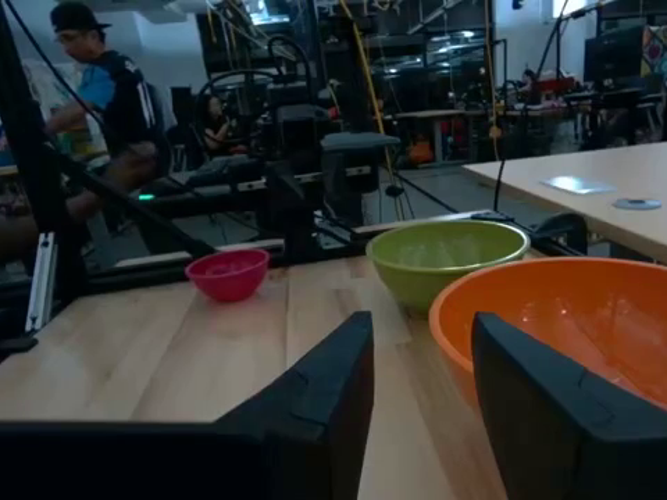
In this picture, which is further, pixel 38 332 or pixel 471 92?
pixel 471 92

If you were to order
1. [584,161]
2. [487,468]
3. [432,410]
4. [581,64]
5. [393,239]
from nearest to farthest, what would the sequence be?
[487,468]
[432,410]
[393,239]
[584,161]
[581,64]

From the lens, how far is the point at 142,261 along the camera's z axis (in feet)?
2.686

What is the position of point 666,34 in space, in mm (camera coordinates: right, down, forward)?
(3167, -2063, 3994)

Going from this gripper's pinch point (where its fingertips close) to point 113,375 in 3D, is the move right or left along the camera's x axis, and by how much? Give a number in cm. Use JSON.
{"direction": "left", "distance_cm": 24.9}

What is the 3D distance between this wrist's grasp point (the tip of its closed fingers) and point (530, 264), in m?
0.314

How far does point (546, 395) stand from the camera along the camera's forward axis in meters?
0.065

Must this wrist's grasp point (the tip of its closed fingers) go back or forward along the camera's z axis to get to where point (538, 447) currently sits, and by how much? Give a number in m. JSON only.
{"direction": "back", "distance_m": 0.039}

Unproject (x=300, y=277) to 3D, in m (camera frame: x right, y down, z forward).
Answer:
(-0.047, 0.041, 0.685)

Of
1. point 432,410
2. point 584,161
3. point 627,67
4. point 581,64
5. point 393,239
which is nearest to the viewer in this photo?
point 432,410

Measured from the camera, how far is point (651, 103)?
3906 mm

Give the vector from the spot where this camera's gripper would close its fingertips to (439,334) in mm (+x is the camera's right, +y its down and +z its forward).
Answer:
(46, 34, 170)

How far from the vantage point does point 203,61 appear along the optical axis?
16.070 ft

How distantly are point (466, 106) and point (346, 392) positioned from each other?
5393 mm

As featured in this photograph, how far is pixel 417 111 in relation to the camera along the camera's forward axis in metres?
5.096

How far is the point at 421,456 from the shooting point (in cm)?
31.4

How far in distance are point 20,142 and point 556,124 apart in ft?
15.763

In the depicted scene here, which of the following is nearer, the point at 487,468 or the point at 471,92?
the point at 487,468

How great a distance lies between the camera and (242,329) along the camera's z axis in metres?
0.547

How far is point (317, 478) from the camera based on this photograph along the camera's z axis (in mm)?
56

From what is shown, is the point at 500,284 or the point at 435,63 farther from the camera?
the point at 435,63

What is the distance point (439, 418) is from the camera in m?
0.347

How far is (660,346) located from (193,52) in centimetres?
533.0

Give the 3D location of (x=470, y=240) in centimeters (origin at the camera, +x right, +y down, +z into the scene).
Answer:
(18.0, -1.2, 57.9)

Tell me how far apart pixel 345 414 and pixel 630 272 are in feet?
1.202

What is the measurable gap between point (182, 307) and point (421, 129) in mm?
4954

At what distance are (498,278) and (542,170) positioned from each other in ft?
2.866
